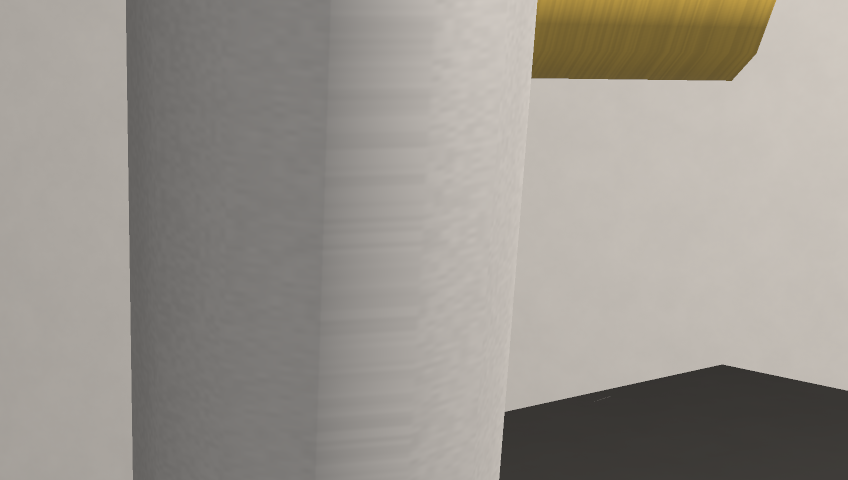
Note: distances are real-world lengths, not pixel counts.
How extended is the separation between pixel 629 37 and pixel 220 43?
20.1cm

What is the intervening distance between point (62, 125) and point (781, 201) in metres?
1.175

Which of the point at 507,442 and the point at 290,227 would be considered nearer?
the point at 290,227

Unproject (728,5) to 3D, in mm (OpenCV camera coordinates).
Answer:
(78, -60, 376)

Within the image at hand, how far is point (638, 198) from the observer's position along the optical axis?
7.413 feet

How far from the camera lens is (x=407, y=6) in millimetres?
195

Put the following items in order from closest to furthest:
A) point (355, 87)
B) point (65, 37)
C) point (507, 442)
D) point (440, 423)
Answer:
point (355, 87) → point (440, 423) → point (507, 442) → point (65, 37)

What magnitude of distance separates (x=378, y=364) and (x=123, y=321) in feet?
7.571

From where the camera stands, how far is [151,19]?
8.08 inches

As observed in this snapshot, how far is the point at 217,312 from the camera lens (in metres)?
0.210

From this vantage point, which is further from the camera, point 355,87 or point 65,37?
point 65,37

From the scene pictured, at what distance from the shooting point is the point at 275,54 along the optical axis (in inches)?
7.70

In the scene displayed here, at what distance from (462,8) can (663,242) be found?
2093 millimetres

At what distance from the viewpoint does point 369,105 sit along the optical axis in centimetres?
19.8

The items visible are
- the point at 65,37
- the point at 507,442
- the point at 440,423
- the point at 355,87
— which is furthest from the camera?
the point at 65,37

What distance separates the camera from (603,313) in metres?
2.293

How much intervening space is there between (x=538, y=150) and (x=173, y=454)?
2076 millimetres

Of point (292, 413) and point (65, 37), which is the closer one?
point (292, 413)

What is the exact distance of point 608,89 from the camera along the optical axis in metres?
2.248

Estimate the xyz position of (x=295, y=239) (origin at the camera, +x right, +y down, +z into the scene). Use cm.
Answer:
(-1.8, 0.0, 20.4)

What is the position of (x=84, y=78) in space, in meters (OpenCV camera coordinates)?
(-0.563, -0.268, 2.421)

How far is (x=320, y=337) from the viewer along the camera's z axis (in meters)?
0.208

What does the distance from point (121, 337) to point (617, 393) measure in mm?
1389
